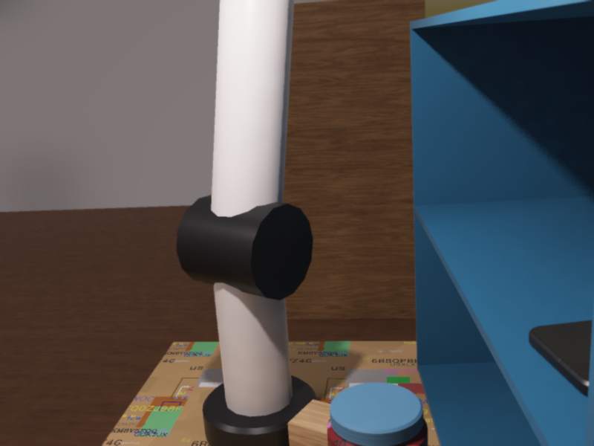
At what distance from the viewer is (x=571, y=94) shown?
67.3 centimetres

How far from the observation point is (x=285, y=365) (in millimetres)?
634

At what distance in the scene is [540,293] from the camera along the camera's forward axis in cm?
45.2

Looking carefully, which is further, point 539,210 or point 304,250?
point 539,210

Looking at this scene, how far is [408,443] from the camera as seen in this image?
0.495 meters

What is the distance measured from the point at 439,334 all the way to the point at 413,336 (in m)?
1.946

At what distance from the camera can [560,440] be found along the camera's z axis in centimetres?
29.0

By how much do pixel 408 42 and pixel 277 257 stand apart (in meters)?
2.095

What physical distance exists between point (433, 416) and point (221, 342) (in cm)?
22.7

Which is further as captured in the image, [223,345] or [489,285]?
[223,345]

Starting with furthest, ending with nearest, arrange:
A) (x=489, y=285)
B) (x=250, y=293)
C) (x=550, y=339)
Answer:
(x=250, y=293) > (x=489, y=285) > (x=550, y=339)

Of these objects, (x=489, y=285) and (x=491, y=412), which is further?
(x=491, y=412)

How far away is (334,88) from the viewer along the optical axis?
2.580 m

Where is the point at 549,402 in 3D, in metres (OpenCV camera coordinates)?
(0.124, 0.088, 0.320)

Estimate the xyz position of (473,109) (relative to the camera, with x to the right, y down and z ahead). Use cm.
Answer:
(18.5, -11.9, 68.1)

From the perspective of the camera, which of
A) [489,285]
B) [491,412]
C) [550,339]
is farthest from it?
[491,412]

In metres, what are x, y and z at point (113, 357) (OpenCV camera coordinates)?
(-0.744, 0.545, 2.642)

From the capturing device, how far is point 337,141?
103.77 inches

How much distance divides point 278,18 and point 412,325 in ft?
7.575

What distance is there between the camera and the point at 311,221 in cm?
274.1

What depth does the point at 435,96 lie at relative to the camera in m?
0.679

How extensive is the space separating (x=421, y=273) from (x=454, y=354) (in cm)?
10.8

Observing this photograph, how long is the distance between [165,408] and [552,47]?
56.1cm
